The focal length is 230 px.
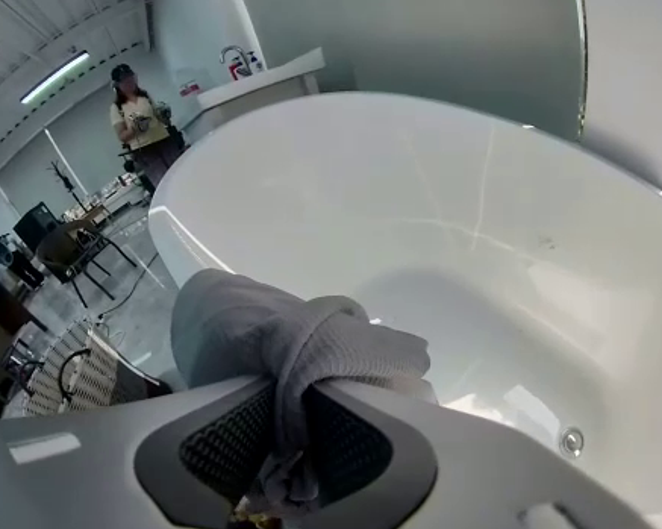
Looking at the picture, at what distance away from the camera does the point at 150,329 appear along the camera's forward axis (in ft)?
3.187

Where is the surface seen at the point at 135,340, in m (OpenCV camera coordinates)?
(-1.040, 0.419, 0.933)

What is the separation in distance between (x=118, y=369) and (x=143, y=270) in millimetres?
1153

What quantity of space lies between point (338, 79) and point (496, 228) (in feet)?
2.960

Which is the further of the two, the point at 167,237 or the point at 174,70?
the point at 174,70

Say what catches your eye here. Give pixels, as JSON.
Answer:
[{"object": "basket", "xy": [82, 367]}, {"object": "cloth", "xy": [264, 331]}]

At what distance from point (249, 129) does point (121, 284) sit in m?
1.765

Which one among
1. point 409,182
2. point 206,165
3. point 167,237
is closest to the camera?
point 167,237

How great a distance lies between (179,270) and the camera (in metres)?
0.220

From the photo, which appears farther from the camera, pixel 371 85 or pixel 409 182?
pixel 371 85

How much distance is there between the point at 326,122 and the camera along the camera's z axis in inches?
24.16

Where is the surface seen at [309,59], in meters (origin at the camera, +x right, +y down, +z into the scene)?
(-0.053, -0.757, 0.678)

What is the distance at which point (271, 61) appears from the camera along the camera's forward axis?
1.098m

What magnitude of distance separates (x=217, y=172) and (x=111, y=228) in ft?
14.110

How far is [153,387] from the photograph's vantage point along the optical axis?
0.731 meters

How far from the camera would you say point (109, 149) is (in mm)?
3061

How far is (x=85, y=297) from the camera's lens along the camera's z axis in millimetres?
1406

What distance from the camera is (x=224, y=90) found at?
1.848ft
